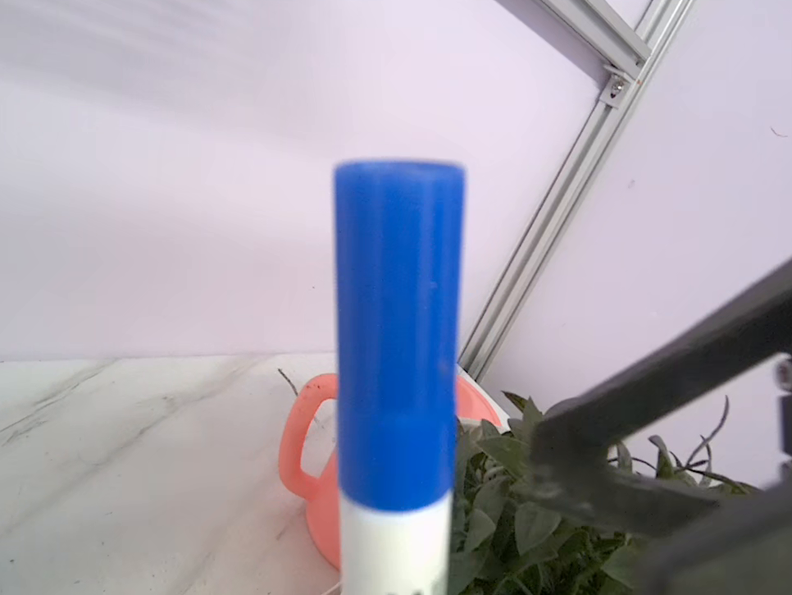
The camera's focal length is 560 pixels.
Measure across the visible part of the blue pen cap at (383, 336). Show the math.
Actual span ~ 1.2 cm
Endpoints: (338, 336), (457, 336)
Span in the image = 457 - 338 = 119 px
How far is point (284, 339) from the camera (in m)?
0.538
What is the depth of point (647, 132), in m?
0.603
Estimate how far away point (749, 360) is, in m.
0.104
